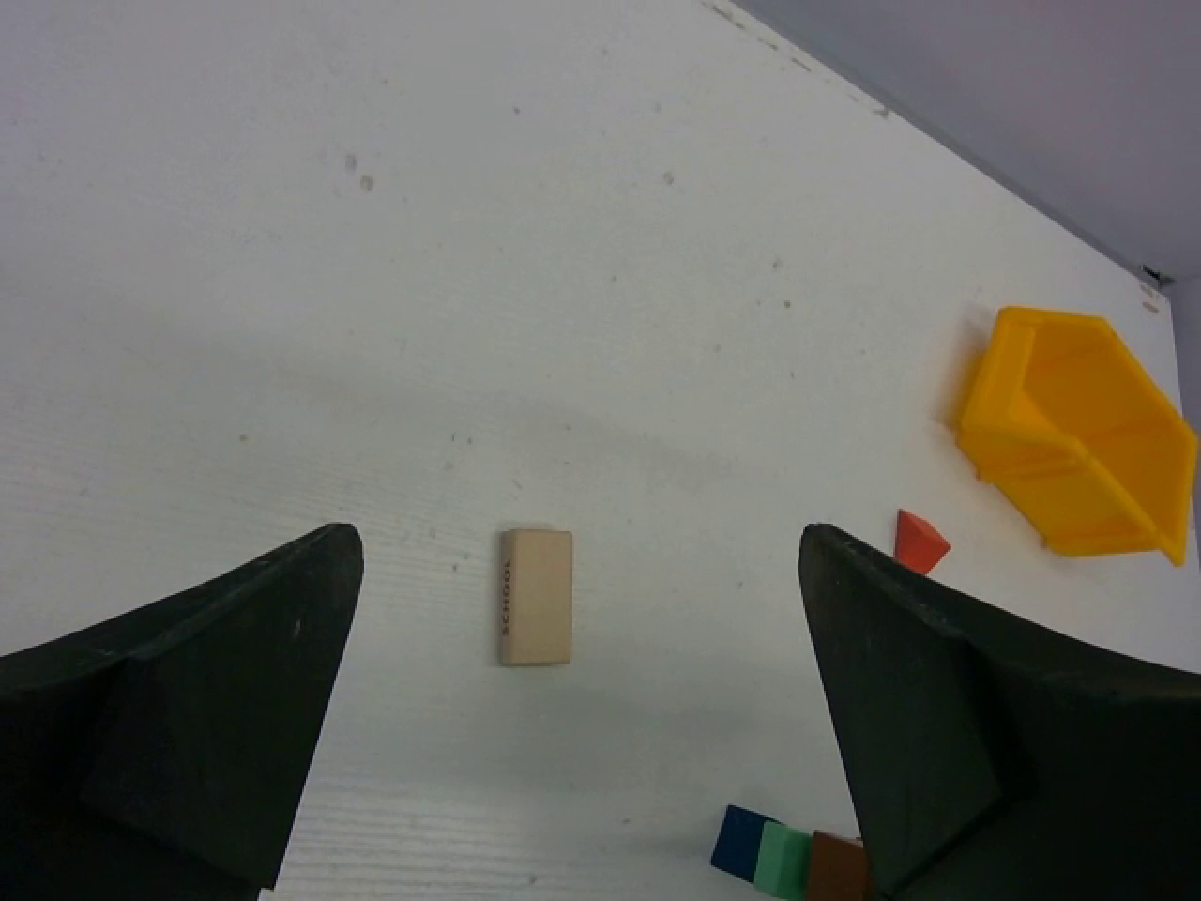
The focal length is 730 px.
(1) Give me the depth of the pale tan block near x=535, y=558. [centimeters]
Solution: The depth is 32.9 centimeters.
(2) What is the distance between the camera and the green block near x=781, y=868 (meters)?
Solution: Roughly 0.333 meters from the viewpoint.
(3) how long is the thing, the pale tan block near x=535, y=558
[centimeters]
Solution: It's about 5.8 centimeters long.
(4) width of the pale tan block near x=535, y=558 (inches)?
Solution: Approximately 1.2 inches.
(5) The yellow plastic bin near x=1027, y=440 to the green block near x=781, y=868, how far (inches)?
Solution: Estimated: 12.2 inches.
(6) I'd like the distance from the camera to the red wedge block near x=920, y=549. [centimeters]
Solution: Somewhere near 47.3 centimeters.
